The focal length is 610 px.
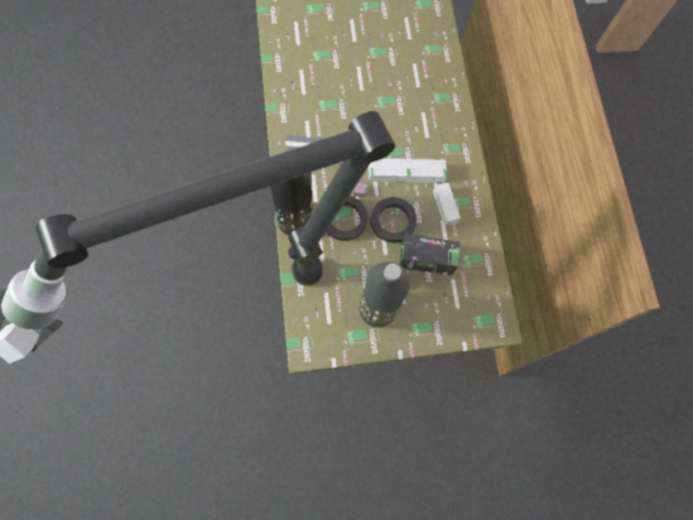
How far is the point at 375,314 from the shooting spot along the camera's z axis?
50.92 inches

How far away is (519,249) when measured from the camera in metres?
1.744

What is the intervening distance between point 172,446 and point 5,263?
84.0 centimetres

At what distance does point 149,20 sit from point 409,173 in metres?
1.514

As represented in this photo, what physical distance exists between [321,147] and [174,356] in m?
1.348

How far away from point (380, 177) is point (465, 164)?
23.2 centimetres

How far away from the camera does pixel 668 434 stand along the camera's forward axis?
6.640ft

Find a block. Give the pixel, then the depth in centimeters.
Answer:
(14, 342), 104.6 centimeters

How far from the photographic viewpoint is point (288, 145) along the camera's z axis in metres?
1.504

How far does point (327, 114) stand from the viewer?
1.575m

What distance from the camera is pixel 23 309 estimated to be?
0.945 meters

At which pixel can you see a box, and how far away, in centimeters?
(429,254), 139.4 centimeters

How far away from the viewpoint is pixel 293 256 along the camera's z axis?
1.433m

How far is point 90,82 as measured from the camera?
2.341m

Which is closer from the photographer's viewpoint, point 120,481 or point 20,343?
point 20,343

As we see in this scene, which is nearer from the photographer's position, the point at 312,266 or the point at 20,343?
the point at 20,343

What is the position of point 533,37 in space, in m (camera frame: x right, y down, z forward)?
(0.472, -0.564, 1.492)

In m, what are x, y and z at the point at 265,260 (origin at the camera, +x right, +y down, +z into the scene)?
(-0.280, 0.000, 2.157)
